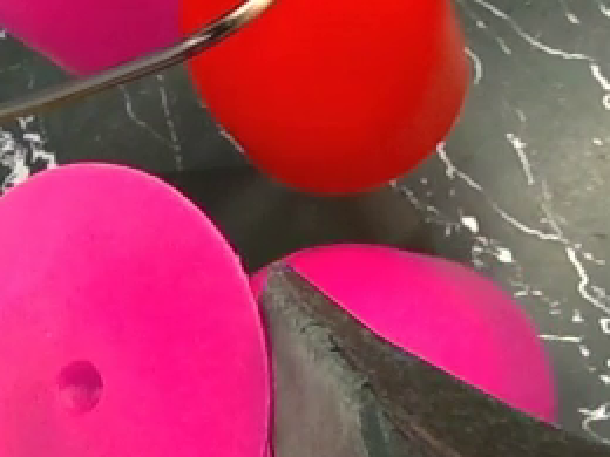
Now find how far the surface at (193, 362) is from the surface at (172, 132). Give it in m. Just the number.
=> 0.389
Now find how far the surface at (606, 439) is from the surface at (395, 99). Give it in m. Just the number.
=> 0.251
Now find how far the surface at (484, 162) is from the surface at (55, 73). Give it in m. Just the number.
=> 0.256
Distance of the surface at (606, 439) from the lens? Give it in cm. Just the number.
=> 45.2
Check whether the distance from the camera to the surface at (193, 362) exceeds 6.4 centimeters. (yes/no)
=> yes
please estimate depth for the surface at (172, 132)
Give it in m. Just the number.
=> 0.523
